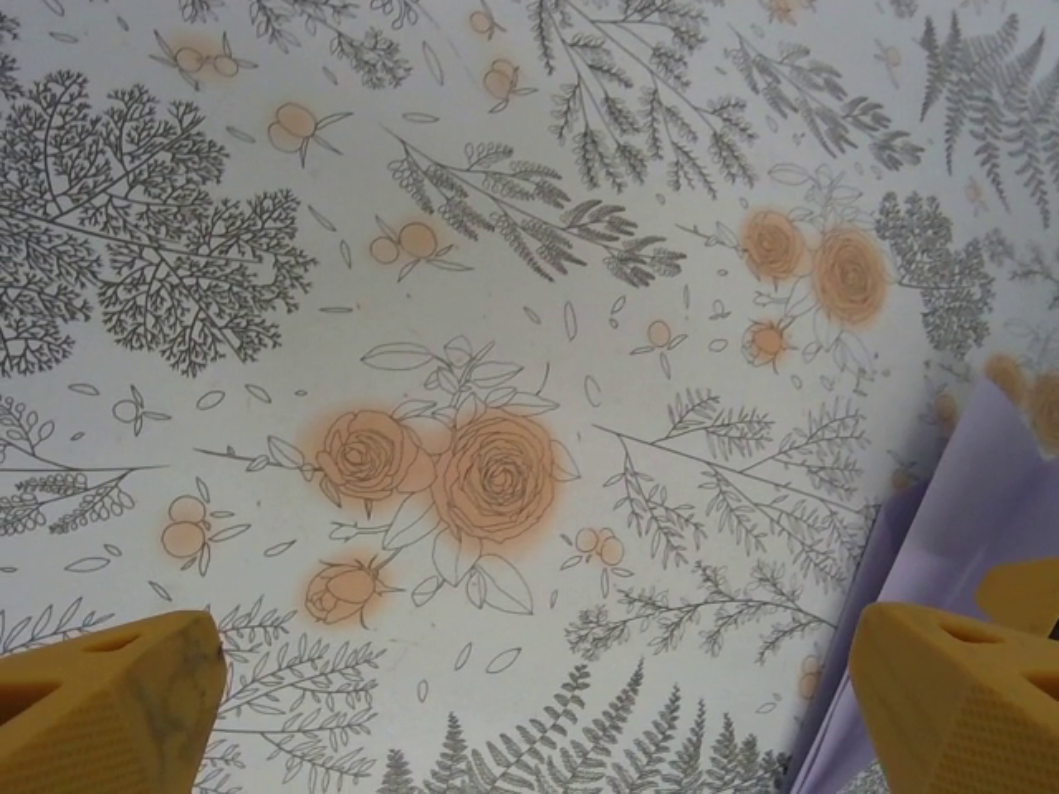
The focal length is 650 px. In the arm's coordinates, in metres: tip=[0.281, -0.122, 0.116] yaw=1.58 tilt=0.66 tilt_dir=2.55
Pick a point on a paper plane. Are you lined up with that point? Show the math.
Paper plane: pixel (960, 513)
Where the gripper would land if it went straight down: (390, 545)
Gap right in the picture: about 0.243 m
Gap up in the picture: about -0.002 m
Picture right, in the arm's axes = (cos(yaw), sin(yaw)) = (cos(1.58), sin(1.58)) = (-0.009, 1.000)
Picture up, in the arm's axes = (-sin(yaw), cos(yaw)) = (-1.000, -0.009)
Move = gap right * picture right + gap up * picture up = 0.243 * (-0.009, 1.000) + (-0.002) * (-1.000, -0.009) = (0.000, 0.243) m
Goal = tip + move = (0.281, -0.122) + (0.000, 0.243) = (0.281, 0.121) m
Length of the move = sqrt(0.000^2 + 0.243^2) = 0.243 m
Lined up (within 0.02 m)? 0.243 >= 0.02, so no
